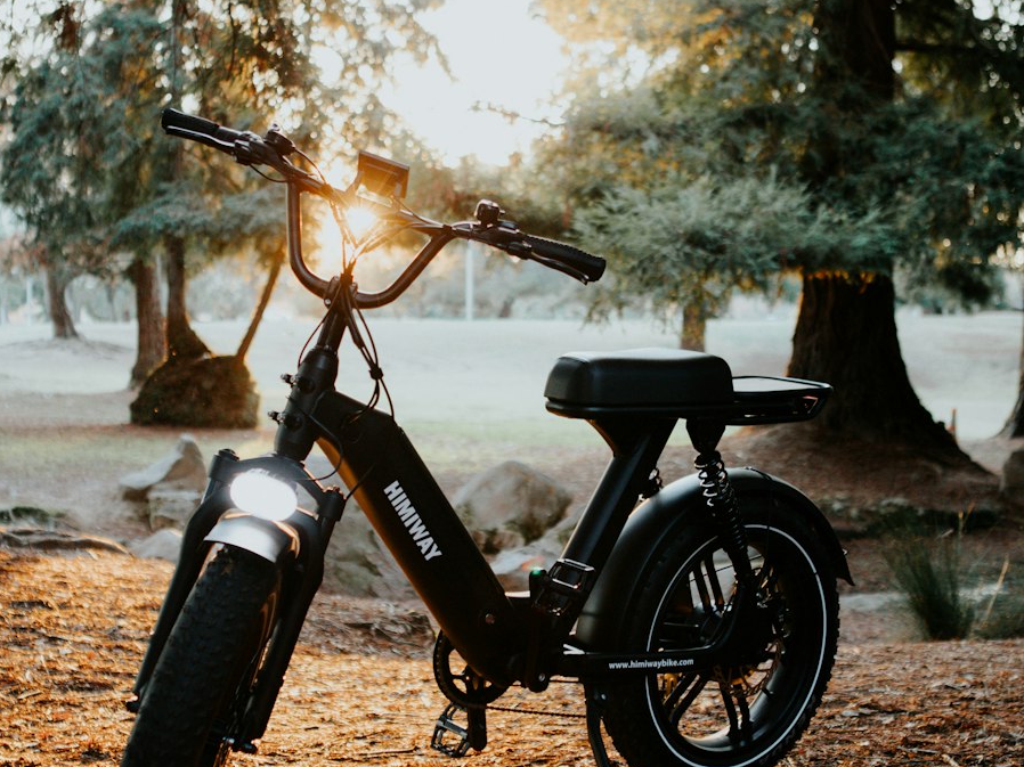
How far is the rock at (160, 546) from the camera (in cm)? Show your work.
Endpoints: (132, 546), (181, 546)
True size ≈ 31.4 cm
Size in pixels = 181 - 132 = 49 px
Focal length ≈ 1230 px
Depth = focal length * true size / size in pixels = 1230 * 31.4 / 49 = 788.2 cm
